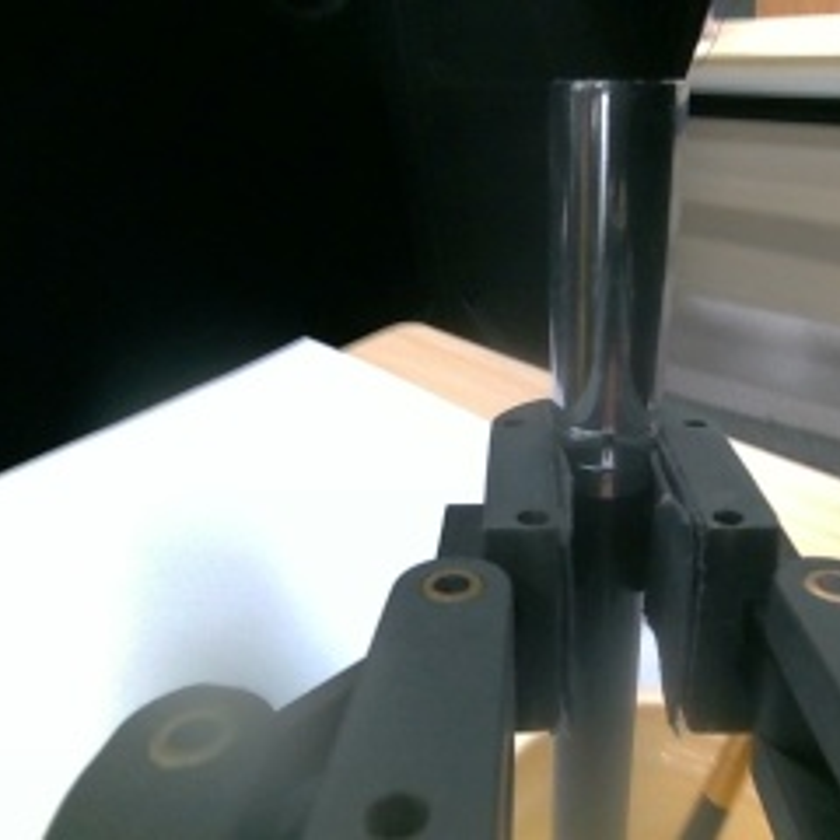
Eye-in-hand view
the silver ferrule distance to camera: 7.7 centimetres
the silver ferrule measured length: 4.6 centimetres
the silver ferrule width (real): 1.3 centimetres
